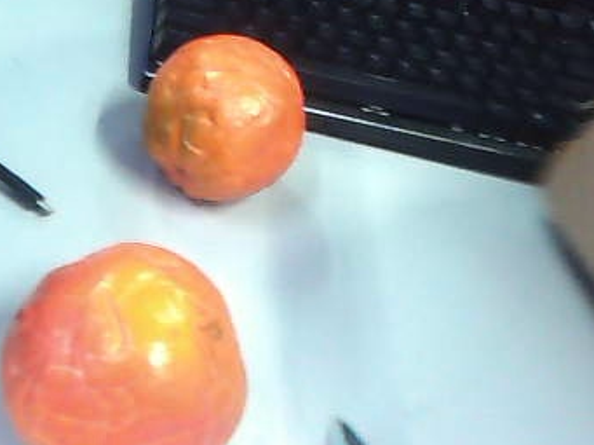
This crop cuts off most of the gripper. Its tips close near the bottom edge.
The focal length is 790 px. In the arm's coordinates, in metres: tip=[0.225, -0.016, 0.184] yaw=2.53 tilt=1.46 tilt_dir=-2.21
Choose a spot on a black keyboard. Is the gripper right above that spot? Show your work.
Black keyboard: at (457, 74)
Going straight down, the gripper lands: below the picture
Offset right in the picture ≈ 0.197 m
Offset up in the picture ≈ 0.336 m
Picture right, in the arm's axes = (cos(yaw), sin(yaw)) = (cos(2.53), sin(2.53)) = (-0.819, 0.574)
Picture up, in the arm's axes = (-sin(yaw), cos(yaw)) = (-0.574, -0.819)
Move = offset right × picture right + offset up × picture up = 0.197 × (-0.819, 0.574) + 0.336 × (-0.574, -0.819) = (-0.354, -0.162) m
New position = tip + move = (0.225, -0.016) + (-0.354, -0.162) = (-0.129, -0.178) m
Distance to move = √((-0.354)² + (-0.162)²) = 0.389 m
Lined up (within 0.02 m)? 0.389 ≥ 0.02, so no
